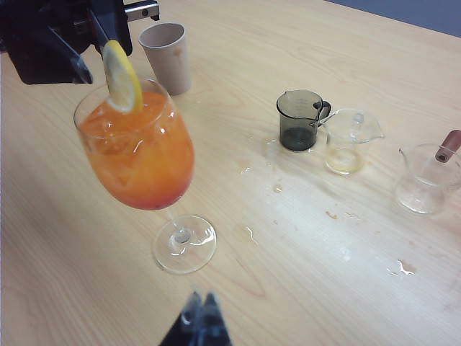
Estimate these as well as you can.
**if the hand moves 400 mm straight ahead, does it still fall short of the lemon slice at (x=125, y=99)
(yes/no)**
no

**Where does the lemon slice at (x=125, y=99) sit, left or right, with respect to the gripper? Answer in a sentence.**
I'd say left.

